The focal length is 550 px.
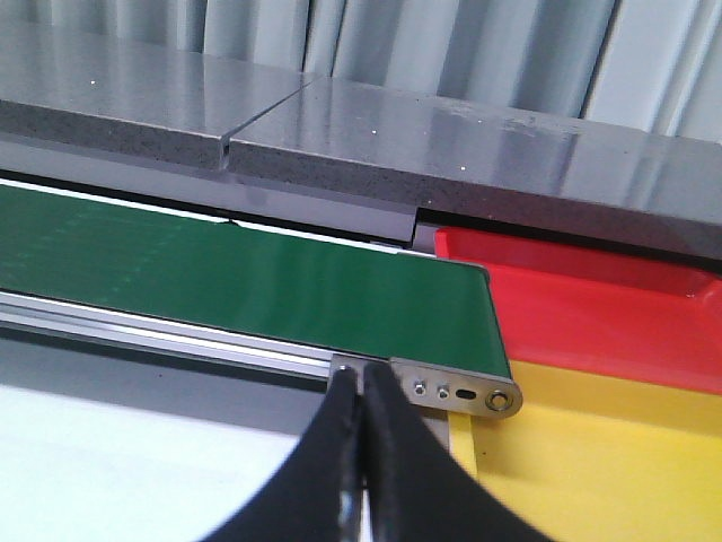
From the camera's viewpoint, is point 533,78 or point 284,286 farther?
point 533,78

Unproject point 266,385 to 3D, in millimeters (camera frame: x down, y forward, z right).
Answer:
(93, 406, -72)

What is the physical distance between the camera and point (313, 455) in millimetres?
81

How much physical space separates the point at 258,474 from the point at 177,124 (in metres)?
0.45

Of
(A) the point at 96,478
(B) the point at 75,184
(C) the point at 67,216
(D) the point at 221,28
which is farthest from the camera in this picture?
(D) the point at 221,28

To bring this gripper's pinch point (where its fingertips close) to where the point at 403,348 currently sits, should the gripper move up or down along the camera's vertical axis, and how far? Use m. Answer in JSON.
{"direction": "down", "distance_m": 0.024}

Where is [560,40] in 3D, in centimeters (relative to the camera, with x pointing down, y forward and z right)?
(-43.3, 110.1, 38.6)

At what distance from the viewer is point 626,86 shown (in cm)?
108.8

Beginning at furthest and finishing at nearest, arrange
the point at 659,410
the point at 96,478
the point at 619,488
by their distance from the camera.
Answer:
the point at 659,410 > the point at 619,488 > the point at 96,478

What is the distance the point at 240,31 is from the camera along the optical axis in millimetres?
1123

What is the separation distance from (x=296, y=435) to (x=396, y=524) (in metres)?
0.32

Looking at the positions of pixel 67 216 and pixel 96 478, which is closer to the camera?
pixel 96 478

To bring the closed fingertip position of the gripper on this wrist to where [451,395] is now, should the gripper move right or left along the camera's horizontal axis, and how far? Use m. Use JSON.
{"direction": "right", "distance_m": 0.051}

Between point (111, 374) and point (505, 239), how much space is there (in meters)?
0.43

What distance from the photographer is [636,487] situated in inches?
13.87

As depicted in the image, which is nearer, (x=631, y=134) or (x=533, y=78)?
(x=631, y=134)

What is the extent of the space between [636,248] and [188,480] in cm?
52.2

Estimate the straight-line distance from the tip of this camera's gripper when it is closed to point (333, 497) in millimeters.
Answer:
47

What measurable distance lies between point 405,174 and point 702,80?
79.6 cm

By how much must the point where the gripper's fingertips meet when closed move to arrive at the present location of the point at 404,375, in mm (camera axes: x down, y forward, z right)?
(37, 211, 23)

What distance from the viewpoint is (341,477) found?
7.5cm

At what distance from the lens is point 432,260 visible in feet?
1.53

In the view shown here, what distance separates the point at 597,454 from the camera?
37.5 cm

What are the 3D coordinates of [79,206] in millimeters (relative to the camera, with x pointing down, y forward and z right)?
(-45, 471, -241)

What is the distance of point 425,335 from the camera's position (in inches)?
14.14

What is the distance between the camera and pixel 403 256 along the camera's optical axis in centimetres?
46.2

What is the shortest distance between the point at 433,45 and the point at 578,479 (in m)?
0.94
